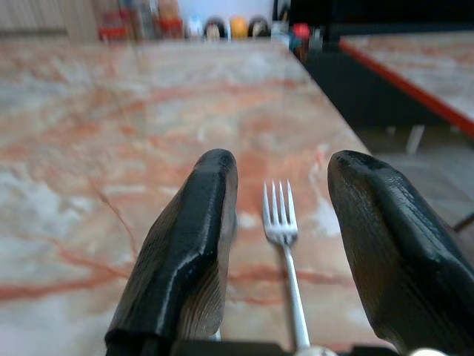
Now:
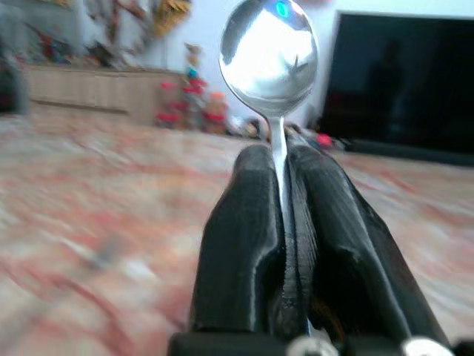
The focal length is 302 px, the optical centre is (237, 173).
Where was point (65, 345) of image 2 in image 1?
out of view
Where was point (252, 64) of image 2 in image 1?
out of view
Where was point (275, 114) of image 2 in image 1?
moved
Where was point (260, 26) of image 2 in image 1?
out of view
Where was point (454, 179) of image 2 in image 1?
out of view
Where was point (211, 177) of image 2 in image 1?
[262, 91]
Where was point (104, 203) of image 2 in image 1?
[179, 153]
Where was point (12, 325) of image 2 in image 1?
out of view
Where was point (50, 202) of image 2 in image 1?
[106, 171]
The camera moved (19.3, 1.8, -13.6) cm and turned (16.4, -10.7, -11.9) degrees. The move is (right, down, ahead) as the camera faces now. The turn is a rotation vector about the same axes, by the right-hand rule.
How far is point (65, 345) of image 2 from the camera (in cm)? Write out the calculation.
Same point in image 1: out of view, so can't triangulate
Estimated depth ≈ 22.3 cm
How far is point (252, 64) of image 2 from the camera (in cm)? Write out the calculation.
Same point in image 1: out of view, so can't triangulate
Estimated depth ≈ 11.4 cm
